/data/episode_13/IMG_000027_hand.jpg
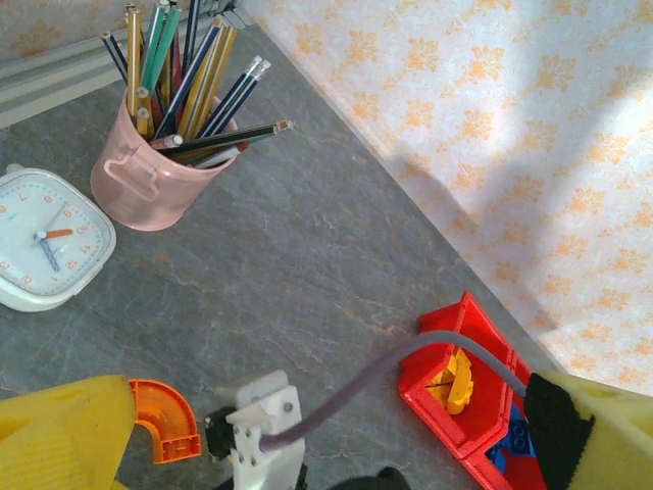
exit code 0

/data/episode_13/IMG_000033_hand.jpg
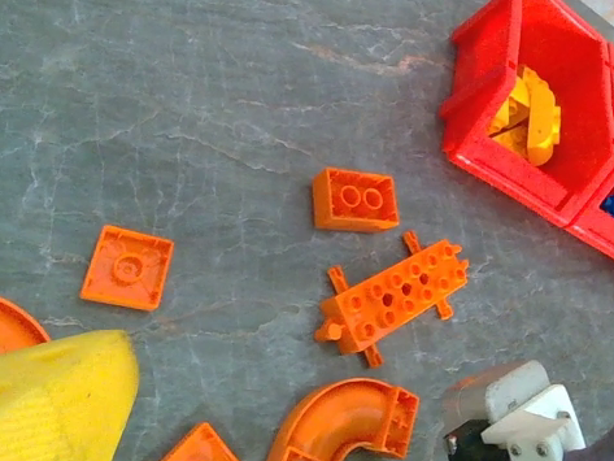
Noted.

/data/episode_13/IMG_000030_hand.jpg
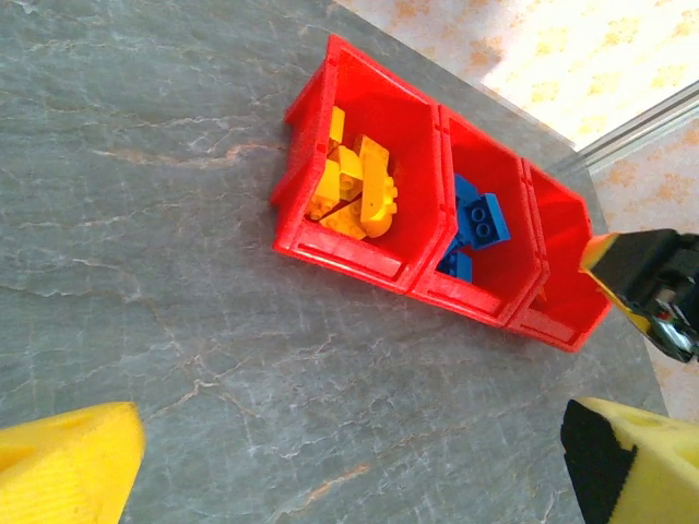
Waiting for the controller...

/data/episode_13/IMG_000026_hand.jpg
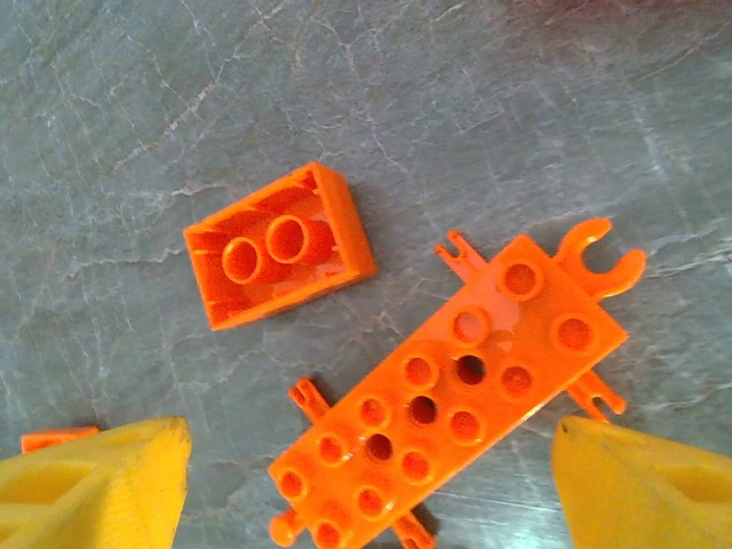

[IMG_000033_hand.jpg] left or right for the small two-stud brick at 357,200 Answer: left
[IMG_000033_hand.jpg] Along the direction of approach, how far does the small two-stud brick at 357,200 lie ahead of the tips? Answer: 19.4 cm
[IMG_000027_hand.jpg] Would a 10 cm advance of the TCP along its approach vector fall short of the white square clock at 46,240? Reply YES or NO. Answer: YES
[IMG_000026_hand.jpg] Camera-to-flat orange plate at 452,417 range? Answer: 10.6 cm
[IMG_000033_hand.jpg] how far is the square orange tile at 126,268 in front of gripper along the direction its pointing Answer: 11.6 cm
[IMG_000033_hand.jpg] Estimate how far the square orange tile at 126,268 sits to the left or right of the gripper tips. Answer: 11.6 cm left
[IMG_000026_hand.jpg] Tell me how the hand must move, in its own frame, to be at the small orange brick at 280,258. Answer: 2.5 cm left / 2.2 cm up / 4.3 cm forward
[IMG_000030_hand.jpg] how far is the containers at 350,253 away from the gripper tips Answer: 23.4 cm
